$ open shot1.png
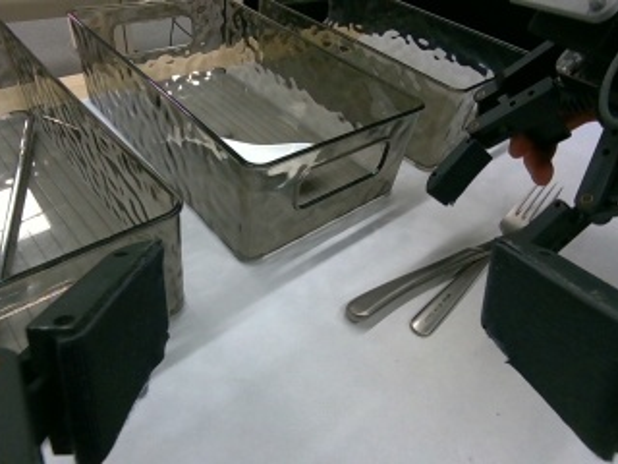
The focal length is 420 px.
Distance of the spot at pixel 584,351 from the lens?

7 cm.

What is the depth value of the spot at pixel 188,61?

44 cm.

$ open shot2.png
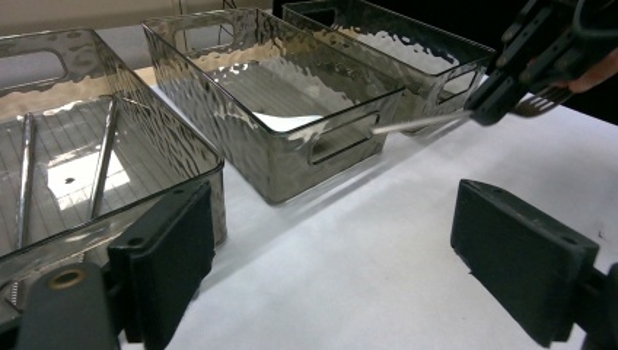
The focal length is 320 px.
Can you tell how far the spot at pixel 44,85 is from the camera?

32 cm.

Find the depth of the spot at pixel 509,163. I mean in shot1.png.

41 cm.

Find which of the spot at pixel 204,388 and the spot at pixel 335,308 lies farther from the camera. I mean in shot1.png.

The spot at pixel 335,308.

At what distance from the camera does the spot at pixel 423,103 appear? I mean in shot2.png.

35 cm.

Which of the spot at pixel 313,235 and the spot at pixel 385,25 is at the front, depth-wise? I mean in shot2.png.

The spot at pixel 313,235.

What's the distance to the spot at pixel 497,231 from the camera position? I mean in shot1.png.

33 cm.

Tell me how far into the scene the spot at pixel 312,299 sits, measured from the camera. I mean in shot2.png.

21 cm.

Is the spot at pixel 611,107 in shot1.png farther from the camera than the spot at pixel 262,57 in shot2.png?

No.

